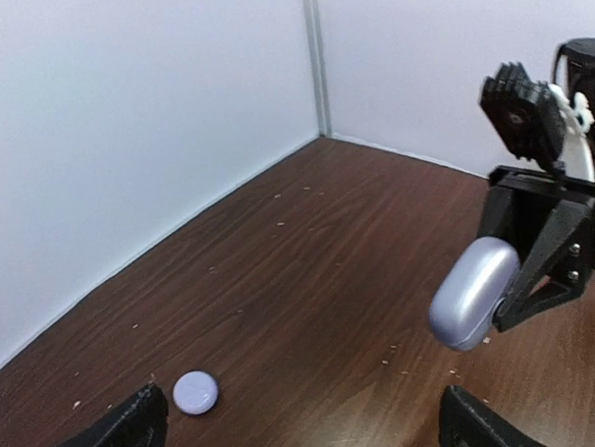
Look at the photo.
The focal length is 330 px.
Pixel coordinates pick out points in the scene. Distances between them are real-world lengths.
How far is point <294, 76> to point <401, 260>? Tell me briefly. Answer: distance from point <294, 76> to point <401, 260> is roughly 51.4 cm
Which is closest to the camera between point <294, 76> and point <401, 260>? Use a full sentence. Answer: The nearer to the camera, of point <294, 76> and point <401, 260>, is point <401, 260>.
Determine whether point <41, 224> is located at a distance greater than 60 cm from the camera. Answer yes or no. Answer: no
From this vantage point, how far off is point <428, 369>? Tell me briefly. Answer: The image puts point <428, 369> at a depth of 30.9 cm.
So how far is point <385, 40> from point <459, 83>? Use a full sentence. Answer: A straight line from point <385, 40> to point <459, 83> would be 18.4 cm long.
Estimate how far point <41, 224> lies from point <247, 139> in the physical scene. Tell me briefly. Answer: From point <247, 139> to point <41, 224> it is 43.9 cm.
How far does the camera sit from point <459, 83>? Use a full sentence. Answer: The distance between the camera and point <459, 83> comes out to 57.3 cm.
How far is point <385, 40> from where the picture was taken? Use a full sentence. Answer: In this image, the depth of point <385, 40> is roughly 62.7 cm.
